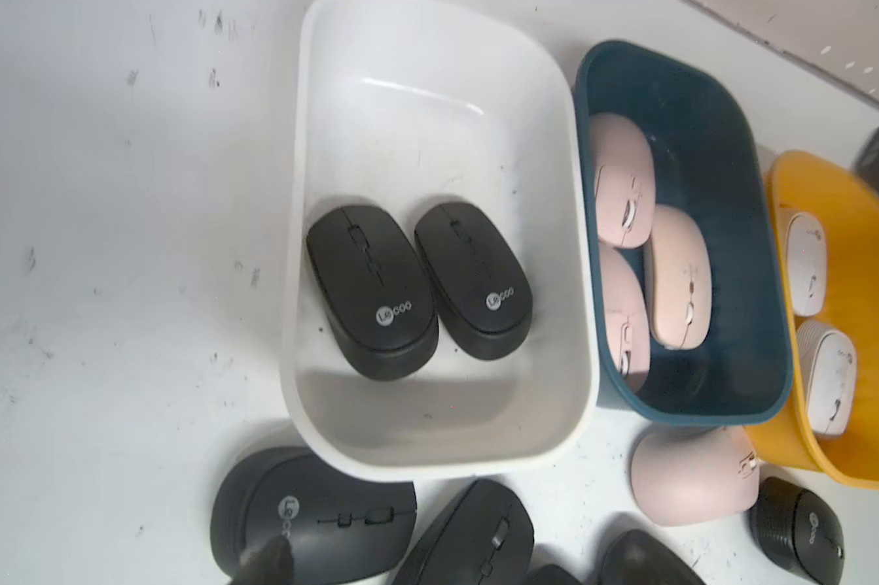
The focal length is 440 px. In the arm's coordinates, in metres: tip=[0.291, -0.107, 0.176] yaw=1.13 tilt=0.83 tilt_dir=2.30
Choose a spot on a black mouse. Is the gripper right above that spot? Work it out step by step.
Black mouse: pixel (365, 261)
Spot straight below the gripper: (345, 489)
Offset right in the picture ≈ 0.003 m
Offset up in the picture ≈ 0.111 m
Picture right, in the arm's axes = (cos(yaw), sin(yaw)) = (cos(1.13), sin(1.13)) = (0.427, 0.904)
Picture up, in the arm's axes = (-sin(yaw), cos(yaw)) = (-0.904, 0.427)
Move = offset right × picture right + offset up × picture up = 0.003 × (0.427, 0.904) + 0.111 × (-0.904, 0.427) = (-0.099, 0.050) m
Target = tip + move = (0.291, -0.107) + (-0.099, 0.050) = (0.192, -0.057) m
Distance to move = √((-0.099)² + 0.050²) = 0.111 m
Lined up (within 0.02 m)? 0.111 ≥ 0.02, so no
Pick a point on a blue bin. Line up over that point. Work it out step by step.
Blue bin: pixel (718, 384)
Spot straight below the gripper: (345, 489)
Offset right in the picture ≈ 0.271 m
Offset up in the picture ≈ 0.059 m
Picture right, in the arm's axes = (cos(yaw), sin(yaw)) = (cos(1.13), sin(1.13)) = (0.427, 0.904)
Picture up, in the arm's axes = (-sin(yaw), cos(yaw)) = (-0.904, 0.427)
Move = offset right × picture right + offset up × picture up = 0.271 × (0.427, 0.904) + 0.059 × (-0.904, 0.427) = (0.062, 0.270) m
Target = tip + move = (0.291, -0.107) + (0.062, 0.270) = (0.353, 0.163) m
Distance to move = √(0.062² + 0.270²) = 0.277 m
Lined up to begin with (within 0.02 m)? 0.277 ≥ 0.02, so no
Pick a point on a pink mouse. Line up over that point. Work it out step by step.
Pink mouse: pixel (618, 142)
Spot straight below the gripper: (345, 489)
Offset right in the picture ≈ 0.182 m
Offset up in the picture ≈ 0.221 m
Picture right, in the arm's axes = (cos(yaw), sin(yaw)) = (cos(1.13), sin(1.13)) = (0.427, 0.904)
Picture up, in the arm's axes = (-sin(yaw), cos(yaw)) = (-0.904, 0.427)
Move = offset right × picture right + offset up × picture up = 0.182 × (0.427, 0.904) + 0.221 × (-0.904, 0.427) = (-0.122, 0.259) m
Target = tip + move = (0.291, -0.107) + (-0.122, 0.259) = (0.169, 0.152) m
Distance to move = √((-0.122)² + 0.259²) = 0.286 m
Lined up to begin with (within 0.02 m)? 0.286 ≥ 0.02, so no
